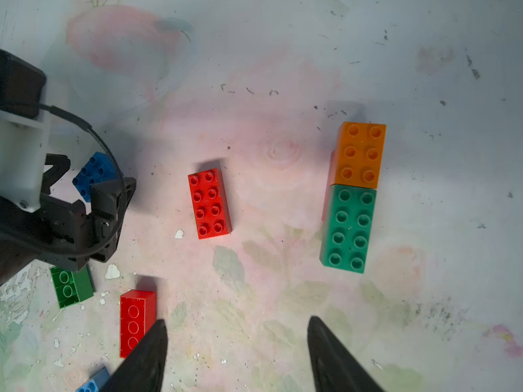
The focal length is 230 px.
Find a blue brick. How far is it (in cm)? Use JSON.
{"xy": [98, 172], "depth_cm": 25.8}
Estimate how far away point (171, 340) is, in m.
0.260
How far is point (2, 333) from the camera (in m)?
0.319
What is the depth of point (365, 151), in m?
0.181
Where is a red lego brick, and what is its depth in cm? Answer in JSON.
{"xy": [205, 183], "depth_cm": 23.2}
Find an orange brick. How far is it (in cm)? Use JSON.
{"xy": [356, 157], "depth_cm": 18.3}
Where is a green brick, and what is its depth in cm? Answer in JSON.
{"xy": [350, 208], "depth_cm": 18.4}
